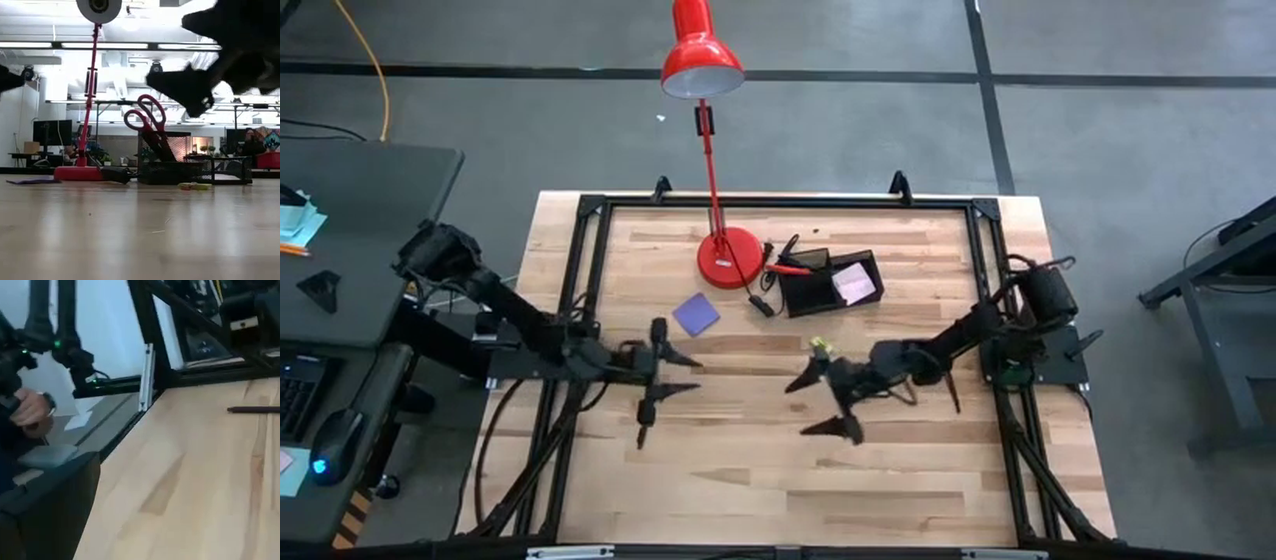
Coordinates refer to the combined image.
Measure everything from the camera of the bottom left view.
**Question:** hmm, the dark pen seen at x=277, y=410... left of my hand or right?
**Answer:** right

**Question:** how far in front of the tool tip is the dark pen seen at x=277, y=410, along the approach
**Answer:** approximately 0.267 metres

